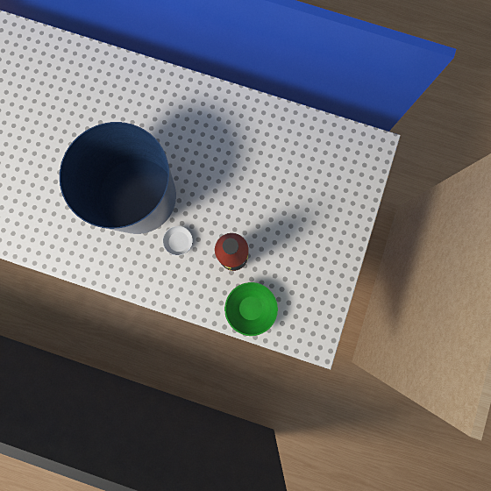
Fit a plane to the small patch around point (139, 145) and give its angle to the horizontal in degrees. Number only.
85
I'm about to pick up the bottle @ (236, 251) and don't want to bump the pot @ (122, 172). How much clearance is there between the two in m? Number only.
0.13
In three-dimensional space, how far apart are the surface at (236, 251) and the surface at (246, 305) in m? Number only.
0.23
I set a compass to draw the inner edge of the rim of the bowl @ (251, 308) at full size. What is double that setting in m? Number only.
0.11
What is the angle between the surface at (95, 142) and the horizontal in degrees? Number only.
85
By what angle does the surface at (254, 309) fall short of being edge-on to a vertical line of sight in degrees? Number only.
90
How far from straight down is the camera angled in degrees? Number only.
7
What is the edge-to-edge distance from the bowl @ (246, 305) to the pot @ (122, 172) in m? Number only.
0.23
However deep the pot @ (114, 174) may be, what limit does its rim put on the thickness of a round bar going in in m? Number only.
0.21
